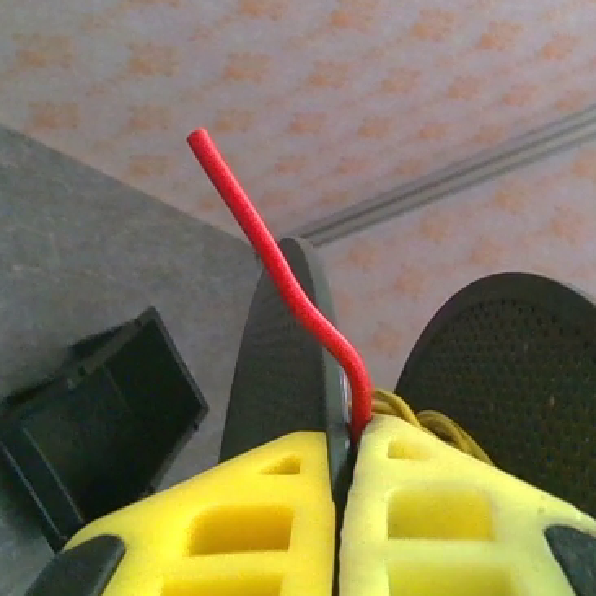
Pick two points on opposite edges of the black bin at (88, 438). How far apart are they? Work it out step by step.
Actual span ≈ 18.0 cm
Edges: (16, 478), (188, 371)
Apparent span = √((188 − 16)² + (478 − 371)²) = 203 px
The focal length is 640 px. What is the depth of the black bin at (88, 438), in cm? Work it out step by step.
Distance from the camera = focal length × actual span ÷ apparent span = 640 × 18.0 ÷ 203 = 56.7 cm
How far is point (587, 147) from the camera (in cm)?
93.9
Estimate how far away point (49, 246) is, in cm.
62.4
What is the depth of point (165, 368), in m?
0.617
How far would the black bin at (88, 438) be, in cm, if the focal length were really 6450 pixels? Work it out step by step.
Distance from the camera = focal length × actual span ÷ apparent span = 6450 × 18.0 ÷ 203 = 571.9 cm
